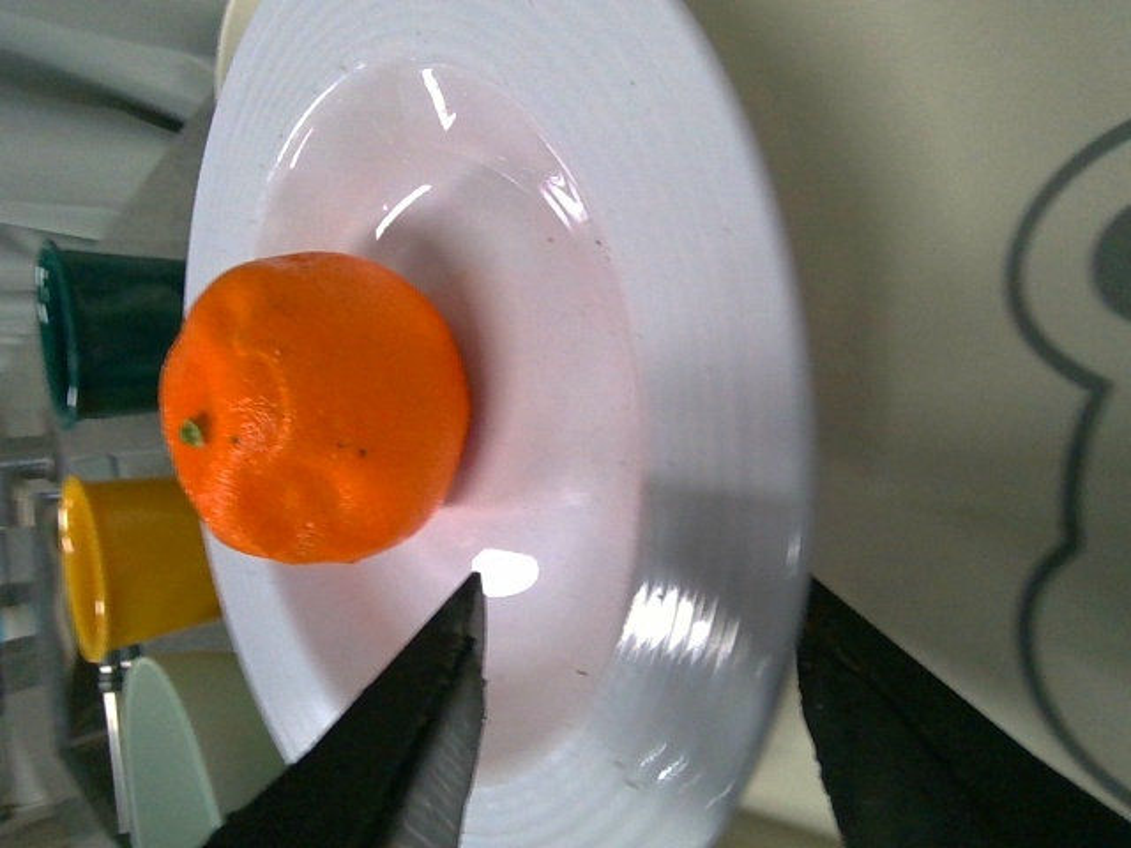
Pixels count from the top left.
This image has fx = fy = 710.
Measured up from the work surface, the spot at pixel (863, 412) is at 0 cm.
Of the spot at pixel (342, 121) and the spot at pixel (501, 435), the spot at pixel (342, 121) is higher.
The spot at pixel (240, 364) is 6 cm above the work surface.
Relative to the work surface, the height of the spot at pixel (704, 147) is 3 cm.
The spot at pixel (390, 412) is 3 cm above the work surface.
